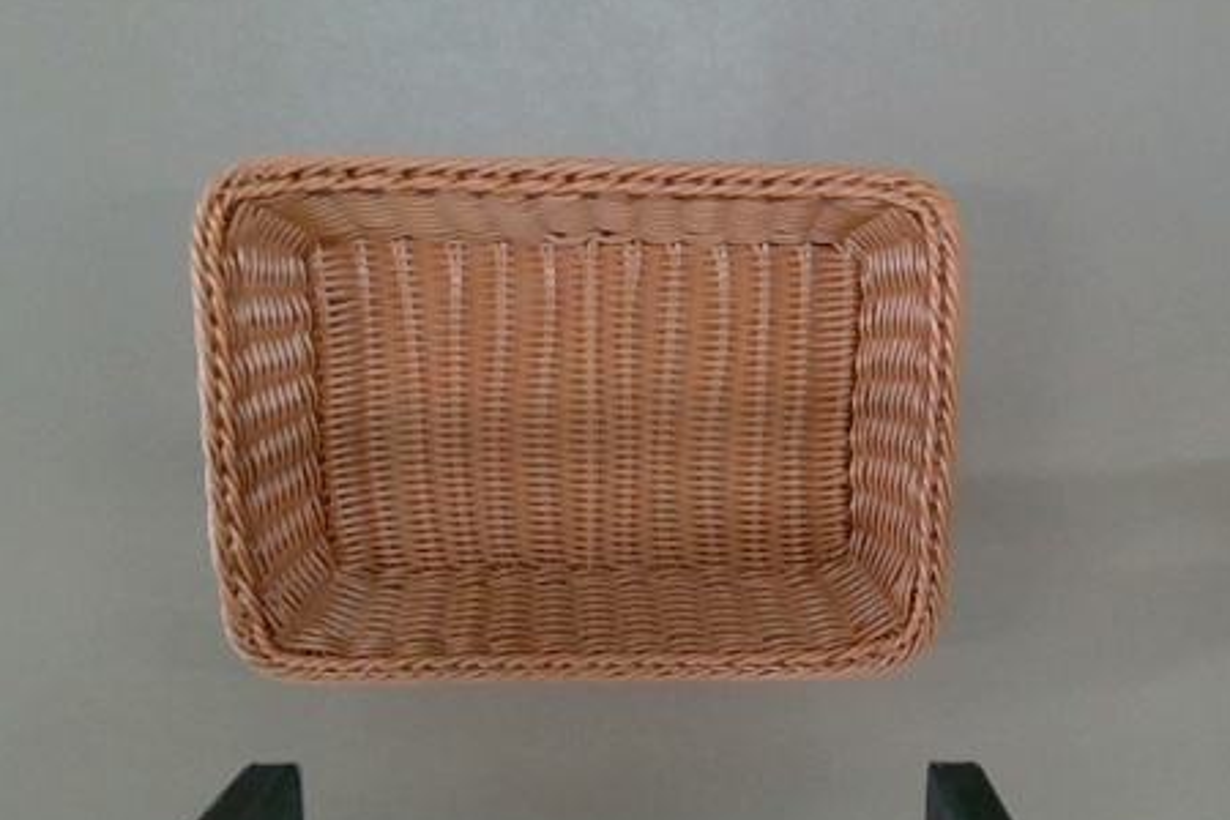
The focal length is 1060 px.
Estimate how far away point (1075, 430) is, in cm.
56.7
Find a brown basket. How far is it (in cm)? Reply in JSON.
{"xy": [550, 416], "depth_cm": 54.2}
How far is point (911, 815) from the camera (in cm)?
60.1
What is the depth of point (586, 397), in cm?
54.1
